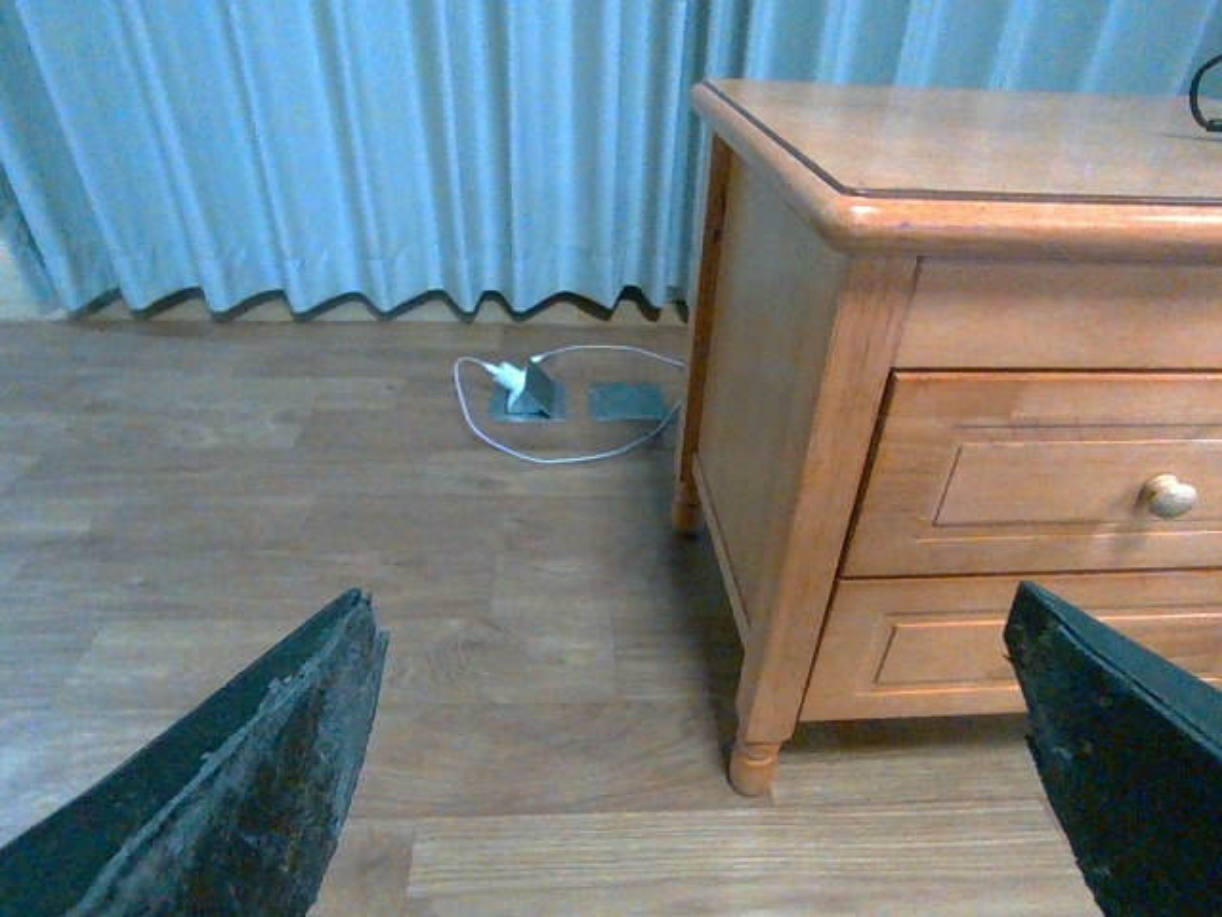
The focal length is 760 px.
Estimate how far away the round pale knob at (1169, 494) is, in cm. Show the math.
Physical span: about 3.0 cm
Endpoints: (1159, 474), (1181, 517)
Span in pixels = sqrt((1181 - 1159)^2 + (517 - 474)^2) = 48 px
Distance from the camera = focal length * physical span / span in pixels = 760 * 3.0 / 48 = 47.5 cm
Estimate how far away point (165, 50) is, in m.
1.20
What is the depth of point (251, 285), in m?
1.45
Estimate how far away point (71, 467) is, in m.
1.05
